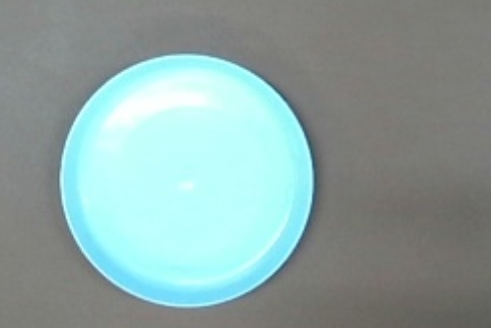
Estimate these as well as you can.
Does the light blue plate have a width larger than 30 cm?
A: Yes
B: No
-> B
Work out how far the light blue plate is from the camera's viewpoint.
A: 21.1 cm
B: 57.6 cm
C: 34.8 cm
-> B
